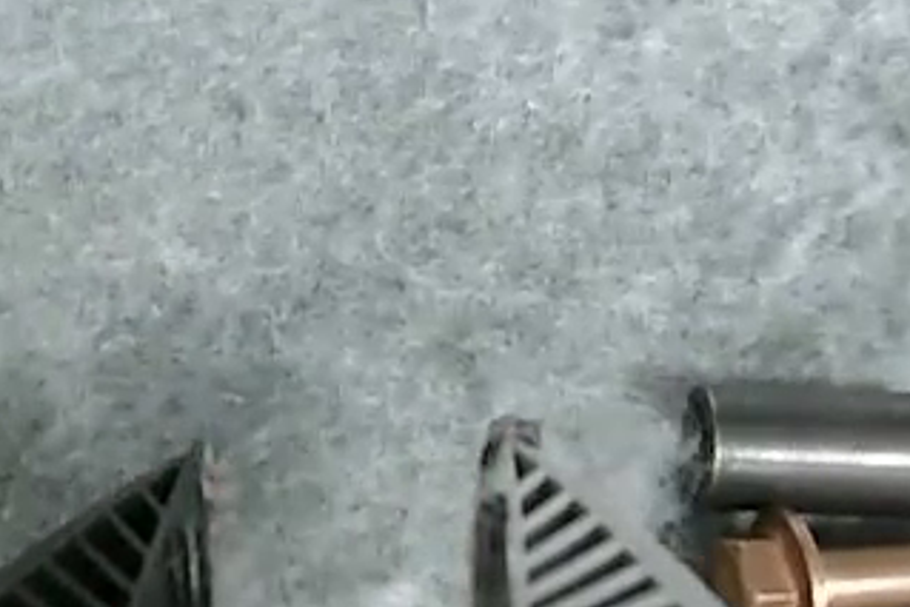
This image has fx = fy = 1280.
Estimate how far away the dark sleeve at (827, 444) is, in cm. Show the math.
True span ≈ 1.7 cm
Edge pixels: (825, 512), (830, 381)
Apparent span = √((830 − 825)² + (512 − 381)²) = 131 px
Depth = focal length × true span ÷ apparent span = 1280 × 1.7 ÷ 131 = 16.6 cm
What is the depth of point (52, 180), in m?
0.21
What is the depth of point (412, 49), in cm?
21.8
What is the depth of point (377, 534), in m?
0.18
